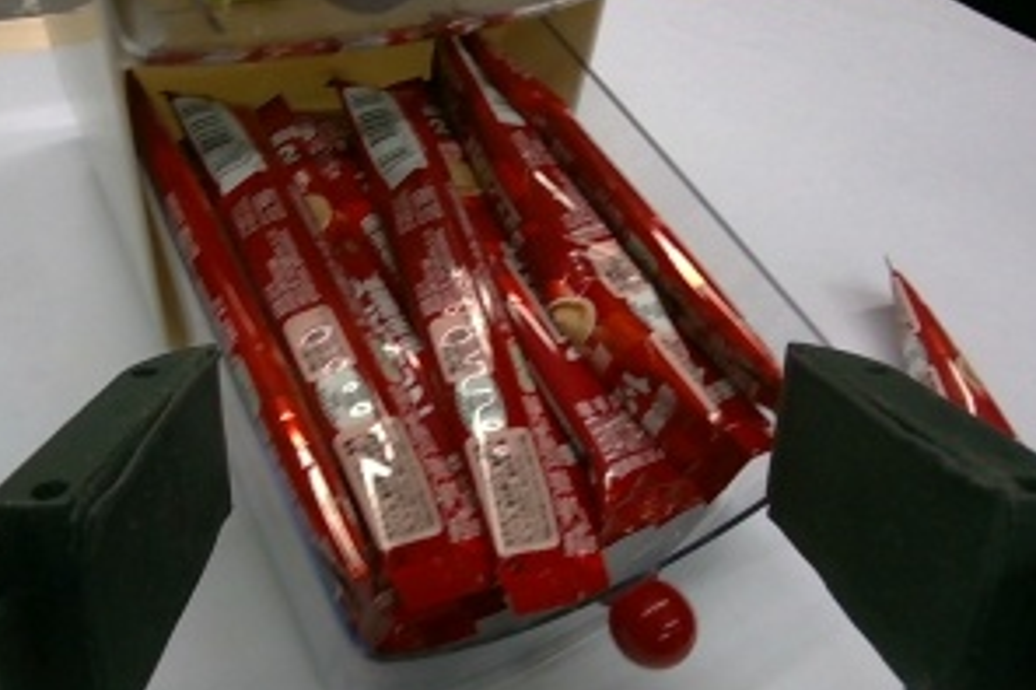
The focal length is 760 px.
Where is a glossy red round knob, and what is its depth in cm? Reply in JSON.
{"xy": [656, 625], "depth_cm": 14.8}
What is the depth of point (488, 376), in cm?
16.2
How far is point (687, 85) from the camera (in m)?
0.381
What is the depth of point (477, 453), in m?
0.152
